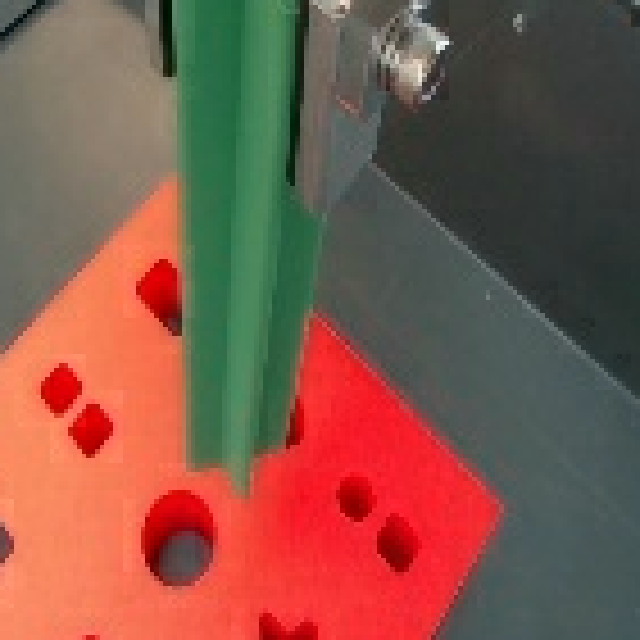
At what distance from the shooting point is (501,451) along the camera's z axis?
43.2 centimetres

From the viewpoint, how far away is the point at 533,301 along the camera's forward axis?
1.546ft

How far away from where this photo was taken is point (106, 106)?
0.496 metres

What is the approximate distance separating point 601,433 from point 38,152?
387mm

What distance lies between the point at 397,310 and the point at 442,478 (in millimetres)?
112

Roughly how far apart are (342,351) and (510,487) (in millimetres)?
116

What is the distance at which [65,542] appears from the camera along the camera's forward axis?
13.09 inches

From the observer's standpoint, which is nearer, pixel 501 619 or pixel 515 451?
pixel 501 619

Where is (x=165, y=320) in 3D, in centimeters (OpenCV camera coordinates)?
(-9.2, 0.0, 41.4)

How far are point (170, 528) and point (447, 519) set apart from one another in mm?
140

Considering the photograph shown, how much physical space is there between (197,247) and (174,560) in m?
0.245

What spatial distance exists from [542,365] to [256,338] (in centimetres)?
31.5

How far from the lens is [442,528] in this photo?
1.176 feet

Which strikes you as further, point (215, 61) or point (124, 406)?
point (124, 406)

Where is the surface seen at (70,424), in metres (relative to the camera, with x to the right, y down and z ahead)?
(-0.128, 0.040, 0.353)

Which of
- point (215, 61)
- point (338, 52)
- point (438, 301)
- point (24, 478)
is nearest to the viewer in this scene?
point (338, 52)

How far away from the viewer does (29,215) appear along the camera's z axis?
0.455 meters

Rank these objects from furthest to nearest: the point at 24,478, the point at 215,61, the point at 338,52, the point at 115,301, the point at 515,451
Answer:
the point at 515,451 > the point at 115,301 > the point at 24,478 > the point at 215,61 > the point at 338,52

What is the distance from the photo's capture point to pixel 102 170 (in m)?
0.476

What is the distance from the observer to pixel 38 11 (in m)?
0.526

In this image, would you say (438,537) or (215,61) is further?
(438,537)

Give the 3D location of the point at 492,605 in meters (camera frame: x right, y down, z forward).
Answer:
(0.089, 0.112, 0.399)

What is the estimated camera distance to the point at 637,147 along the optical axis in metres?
0.372
